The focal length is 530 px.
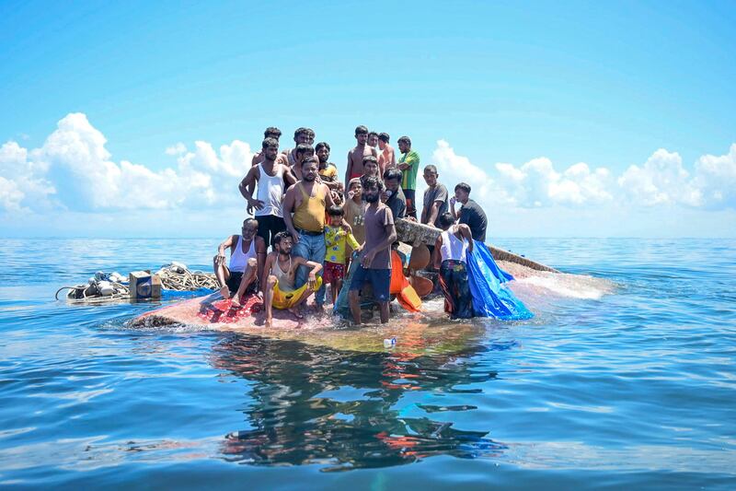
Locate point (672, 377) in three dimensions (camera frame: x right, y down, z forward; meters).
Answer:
(3.60, 1.55, 6.29)

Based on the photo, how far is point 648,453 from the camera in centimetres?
414

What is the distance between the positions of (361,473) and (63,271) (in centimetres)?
2503

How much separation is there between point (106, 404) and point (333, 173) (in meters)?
6.21

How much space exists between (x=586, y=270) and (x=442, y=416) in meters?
18.8

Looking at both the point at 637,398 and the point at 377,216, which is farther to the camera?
the point at 377,216

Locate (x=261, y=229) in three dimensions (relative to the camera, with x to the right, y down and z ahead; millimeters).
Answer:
(-1815, -267, 9102)

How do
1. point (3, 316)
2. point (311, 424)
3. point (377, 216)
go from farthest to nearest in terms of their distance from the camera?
point (3, 316) → point (377, 216) → point (311, 424)

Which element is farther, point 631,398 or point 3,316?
point 3,316

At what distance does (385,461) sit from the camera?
395 centimetres

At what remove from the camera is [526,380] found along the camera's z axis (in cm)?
611

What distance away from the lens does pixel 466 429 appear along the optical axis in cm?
464

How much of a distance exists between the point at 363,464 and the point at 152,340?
5.64m

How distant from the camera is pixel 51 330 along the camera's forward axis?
398 inches

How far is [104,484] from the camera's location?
3727 mm

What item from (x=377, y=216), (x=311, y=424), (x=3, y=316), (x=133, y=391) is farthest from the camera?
(x=3, y=316)

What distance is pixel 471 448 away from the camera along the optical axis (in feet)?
13.9

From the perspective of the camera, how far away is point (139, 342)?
834cm

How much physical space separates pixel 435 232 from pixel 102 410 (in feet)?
21.0

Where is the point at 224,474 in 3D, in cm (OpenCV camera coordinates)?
(-102, 163, 379)

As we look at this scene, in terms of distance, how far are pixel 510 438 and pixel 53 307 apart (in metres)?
12.6

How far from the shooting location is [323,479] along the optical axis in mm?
3697

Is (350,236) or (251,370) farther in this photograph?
(350,236)
